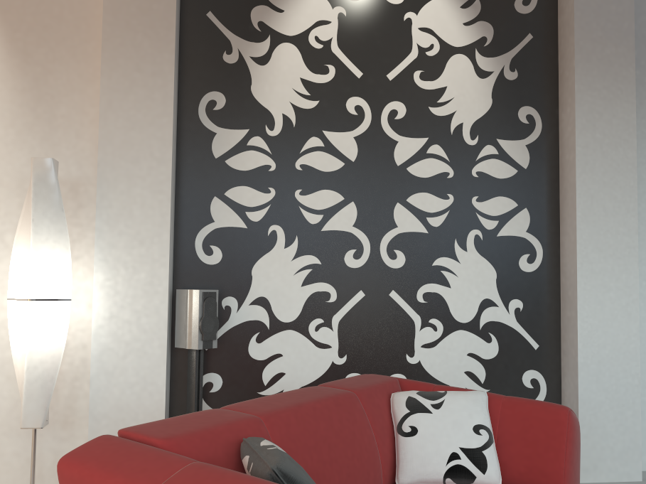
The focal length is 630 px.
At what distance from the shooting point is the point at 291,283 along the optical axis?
3.76 meters

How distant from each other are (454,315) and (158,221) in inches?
72.9

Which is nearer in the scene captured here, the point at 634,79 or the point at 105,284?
the point at 105,284

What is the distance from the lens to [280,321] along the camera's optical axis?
3741 mm

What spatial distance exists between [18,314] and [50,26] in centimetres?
171

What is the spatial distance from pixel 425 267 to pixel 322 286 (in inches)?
25.6

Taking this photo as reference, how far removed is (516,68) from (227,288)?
2.29 m

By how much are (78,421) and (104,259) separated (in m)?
0.95

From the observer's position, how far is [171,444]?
166 cm

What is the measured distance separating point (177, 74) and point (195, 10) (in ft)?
1.40

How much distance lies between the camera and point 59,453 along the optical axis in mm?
3533

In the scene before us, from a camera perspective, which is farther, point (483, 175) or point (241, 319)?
point (483, 175)

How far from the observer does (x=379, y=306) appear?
382 cm

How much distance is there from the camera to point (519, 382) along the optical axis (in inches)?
154

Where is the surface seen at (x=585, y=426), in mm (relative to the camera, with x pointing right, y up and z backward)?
(1562, -1098, -3731)

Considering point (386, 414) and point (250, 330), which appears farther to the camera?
point (250, 330)

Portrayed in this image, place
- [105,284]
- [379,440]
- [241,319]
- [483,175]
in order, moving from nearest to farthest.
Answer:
[379,440] < [105,284] < [241,319] < [483,175]

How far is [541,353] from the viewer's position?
3.93 meters

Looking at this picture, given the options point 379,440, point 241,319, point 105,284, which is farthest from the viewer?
point 241,319

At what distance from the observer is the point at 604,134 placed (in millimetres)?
3871

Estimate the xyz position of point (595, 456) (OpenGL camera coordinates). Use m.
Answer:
(1.62, -1.27, -3.72)

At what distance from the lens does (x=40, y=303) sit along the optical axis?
10.2ft

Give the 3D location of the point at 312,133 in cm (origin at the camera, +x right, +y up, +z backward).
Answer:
(-6, 66, -384)
